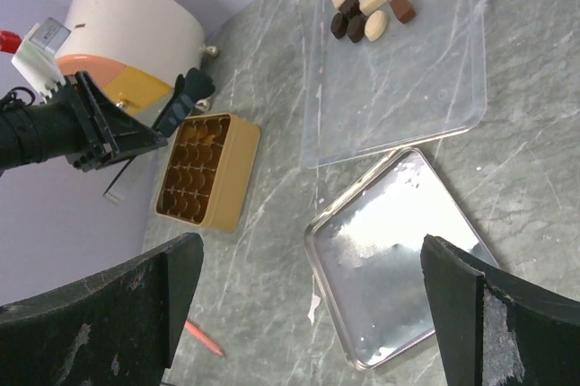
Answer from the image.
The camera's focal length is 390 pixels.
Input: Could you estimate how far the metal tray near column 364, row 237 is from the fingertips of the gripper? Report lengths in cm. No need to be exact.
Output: 30
